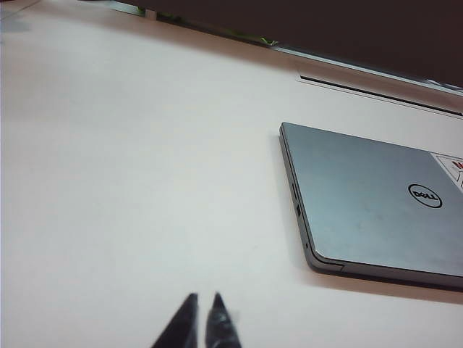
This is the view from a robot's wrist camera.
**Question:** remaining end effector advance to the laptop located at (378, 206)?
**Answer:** 8.9 inches ahead.

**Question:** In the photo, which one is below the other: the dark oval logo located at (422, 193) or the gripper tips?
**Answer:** In the photo, the gripper tips are below the dark oval logo located at (422, 193).

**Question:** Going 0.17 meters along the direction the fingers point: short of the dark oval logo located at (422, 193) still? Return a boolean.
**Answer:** true

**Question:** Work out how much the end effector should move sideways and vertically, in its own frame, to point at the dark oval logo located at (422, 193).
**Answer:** Move the gripper 8.8 inches right and 5.1 inches down.

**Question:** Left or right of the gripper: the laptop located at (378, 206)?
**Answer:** Right!

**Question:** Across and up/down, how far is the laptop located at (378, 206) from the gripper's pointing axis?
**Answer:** To line the gripper up with the laptop located at (378, 206) in its own frame, it should move 6.2 inches right and 4.7 inches down.

